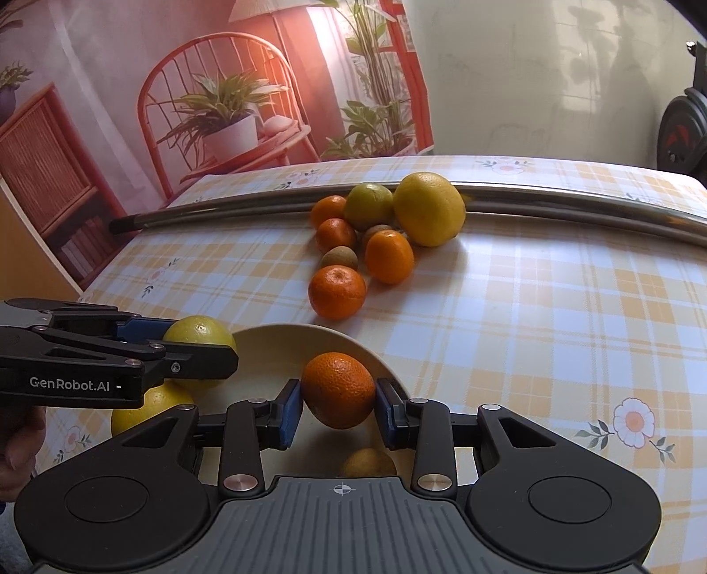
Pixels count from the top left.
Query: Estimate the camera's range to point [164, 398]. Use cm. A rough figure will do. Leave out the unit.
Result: 16
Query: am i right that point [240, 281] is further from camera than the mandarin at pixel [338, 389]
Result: yep
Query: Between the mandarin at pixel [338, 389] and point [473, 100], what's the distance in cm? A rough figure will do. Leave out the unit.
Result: 132
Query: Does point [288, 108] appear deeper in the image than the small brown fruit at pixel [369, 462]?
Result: yep
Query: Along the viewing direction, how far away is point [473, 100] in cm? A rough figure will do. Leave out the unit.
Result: 101
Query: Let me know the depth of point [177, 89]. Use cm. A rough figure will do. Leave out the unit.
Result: 56
